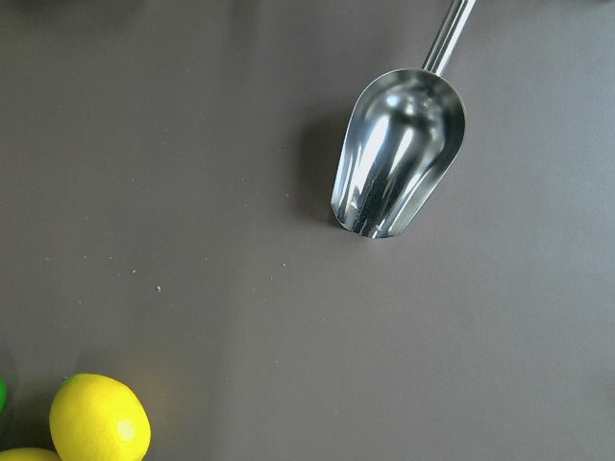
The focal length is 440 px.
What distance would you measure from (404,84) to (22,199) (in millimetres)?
355

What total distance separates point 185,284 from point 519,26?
0.405m

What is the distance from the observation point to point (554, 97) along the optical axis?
0.431 metres

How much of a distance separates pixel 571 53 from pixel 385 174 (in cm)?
22.8

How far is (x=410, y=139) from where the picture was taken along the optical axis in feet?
1.310

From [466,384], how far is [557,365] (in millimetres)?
89

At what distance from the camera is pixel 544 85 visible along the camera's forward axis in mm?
431

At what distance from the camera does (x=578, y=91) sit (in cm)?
43.2

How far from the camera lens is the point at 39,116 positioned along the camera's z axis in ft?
1.333

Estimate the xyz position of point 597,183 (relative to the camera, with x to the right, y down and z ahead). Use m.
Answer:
(0.278, -0.044, 0.427)

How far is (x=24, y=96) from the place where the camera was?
1.334 feet

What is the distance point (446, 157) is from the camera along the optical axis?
0.386 metres

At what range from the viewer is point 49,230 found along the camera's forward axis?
1.311 feet

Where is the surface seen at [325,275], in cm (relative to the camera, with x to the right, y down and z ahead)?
(1.5, 4.2, 40.9)

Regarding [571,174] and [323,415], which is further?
[571,174]

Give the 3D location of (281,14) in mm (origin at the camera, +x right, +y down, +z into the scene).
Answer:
(-26, -204, 424)

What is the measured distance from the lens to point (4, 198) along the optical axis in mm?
400

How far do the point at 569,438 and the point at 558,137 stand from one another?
0.283 meters

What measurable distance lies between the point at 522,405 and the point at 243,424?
256mm
